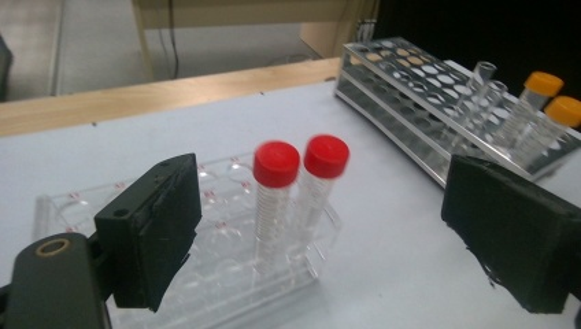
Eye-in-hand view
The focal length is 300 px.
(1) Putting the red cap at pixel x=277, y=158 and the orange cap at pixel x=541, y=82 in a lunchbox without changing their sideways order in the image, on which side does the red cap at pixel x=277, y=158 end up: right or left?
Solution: left
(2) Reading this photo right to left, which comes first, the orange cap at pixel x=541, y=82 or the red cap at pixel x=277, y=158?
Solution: the orange cap
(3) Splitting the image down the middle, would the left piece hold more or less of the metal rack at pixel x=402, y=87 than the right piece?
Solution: less
